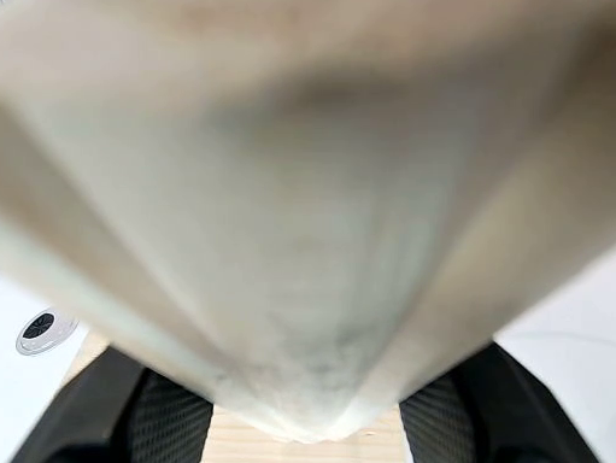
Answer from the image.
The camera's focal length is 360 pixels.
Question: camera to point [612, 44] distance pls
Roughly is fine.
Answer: 37 millimeters.

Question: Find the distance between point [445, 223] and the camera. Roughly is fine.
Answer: 45 millimeters.

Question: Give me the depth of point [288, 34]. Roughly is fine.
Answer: 40 millimeters.

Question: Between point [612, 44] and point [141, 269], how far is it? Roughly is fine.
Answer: 60 millimeters.

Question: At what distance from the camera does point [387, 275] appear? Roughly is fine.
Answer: 50 millimeters.

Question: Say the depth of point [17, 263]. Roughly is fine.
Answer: 50 millimeters.

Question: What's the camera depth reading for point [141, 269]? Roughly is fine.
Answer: 51 millimeters.

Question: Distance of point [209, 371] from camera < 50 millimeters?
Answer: No.

